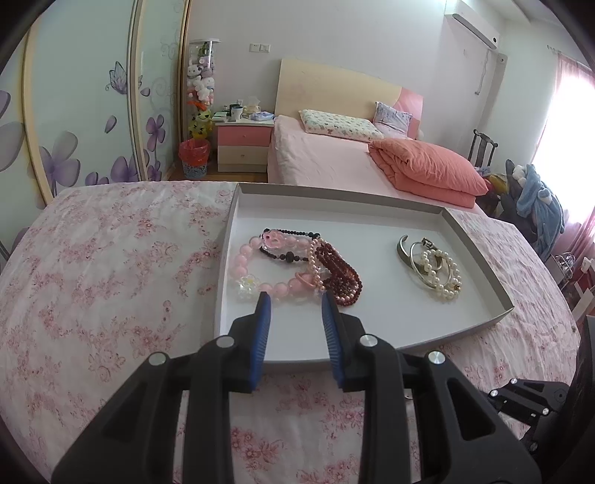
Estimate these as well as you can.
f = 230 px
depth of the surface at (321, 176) Approx. 106.7 cm
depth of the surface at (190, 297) Approx. 18.0 cm
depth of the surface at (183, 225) Approx. 24.5 cm
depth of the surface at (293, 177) Approx. 102.4 cm
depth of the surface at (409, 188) Approx. 110.4 cm
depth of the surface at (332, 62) Approx. 156.7 cm
